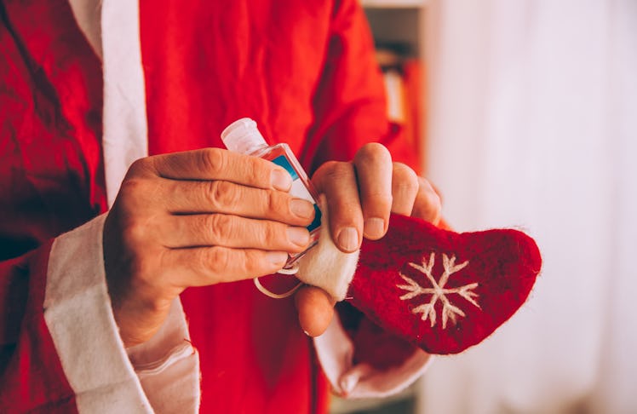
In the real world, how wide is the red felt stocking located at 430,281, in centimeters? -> 8.0cm.
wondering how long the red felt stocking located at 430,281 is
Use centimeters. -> 14.9cm.
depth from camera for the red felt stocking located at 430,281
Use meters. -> 0.420m.
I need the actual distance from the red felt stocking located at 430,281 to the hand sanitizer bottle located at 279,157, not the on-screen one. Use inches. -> 5.1in.
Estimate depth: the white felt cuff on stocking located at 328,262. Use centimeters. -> 39.6cm.
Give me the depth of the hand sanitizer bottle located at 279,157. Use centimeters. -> 37.6cm.
